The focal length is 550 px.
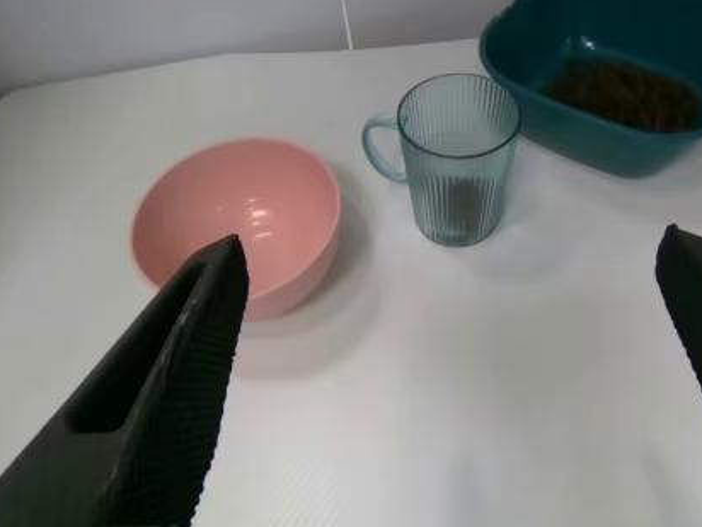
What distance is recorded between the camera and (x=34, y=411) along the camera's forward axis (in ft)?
1.35

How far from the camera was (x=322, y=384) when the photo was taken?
38.5cm

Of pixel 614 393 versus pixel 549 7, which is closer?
pixel 614 393

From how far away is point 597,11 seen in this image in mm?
512

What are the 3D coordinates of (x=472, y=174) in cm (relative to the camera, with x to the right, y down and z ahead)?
(8.0, -5.8, 35.4)

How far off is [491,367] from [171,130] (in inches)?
15.38

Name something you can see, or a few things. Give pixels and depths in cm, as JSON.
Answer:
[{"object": "empty round pink bowl", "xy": [242, 207], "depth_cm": 46.5}, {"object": "ribbed grey-blue cup", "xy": [459, 161], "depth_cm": 34.4}]

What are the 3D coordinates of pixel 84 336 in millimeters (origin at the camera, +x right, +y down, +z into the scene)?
(-201, 56, 440)

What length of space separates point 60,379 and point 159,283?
0.12m

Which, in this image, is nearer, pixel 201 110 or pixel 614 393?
pixel 614 393

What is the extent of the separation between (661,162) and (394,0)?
1.097ft

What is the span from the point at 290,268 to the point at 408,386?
13.5 cm

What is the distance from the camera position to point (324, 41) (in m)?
0.62

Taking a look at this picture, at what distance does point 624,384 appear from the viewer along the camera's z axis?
1.138 ft

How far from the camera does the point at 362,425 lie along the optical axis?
1.192ft

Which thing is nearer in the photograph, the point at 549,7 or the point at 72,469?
the point at 72,469

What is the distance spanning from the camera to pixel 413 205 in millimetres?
428

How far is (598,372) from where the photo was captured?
355 millimetres
